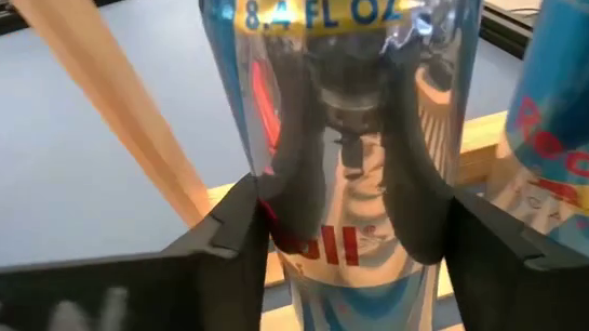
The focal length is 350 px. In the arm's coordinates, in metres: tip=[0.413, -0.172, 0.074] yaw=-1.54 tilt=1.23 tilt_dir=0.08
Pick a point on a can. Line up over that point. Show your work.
Can: at (578, 181)
Going straight down, the gripper lands at: (373, 306)
Gap right in the picture ≈ 0.064 m
Gap up in the picture ≈ -0.002 m
Picture right, in the arm's axes = (cos(yaw), sin(yaw)) = (cos(-1.54), sin(-1.54)) = (0.031, -1.000)
Picture up, in the arm's axes = (-sin(yaw), cos(yaw)) = (1.000, 0.031)
Move = gap right · picture right + gap up · picture up = 0.064 · (0.031, -1.000) + (-0.002) · (1.000, 0.031) = (0.000, -0.064) m
Goal = tip + move = (0.413, -0.172) + (0.000, -0.064) = (0.413, -0.236) m
Length of the move = √(0.000² + (-0.064)²) = 0.064 m
Lined up before the move (within 0.02 m)? 0.064 ≥ 0.02, so no
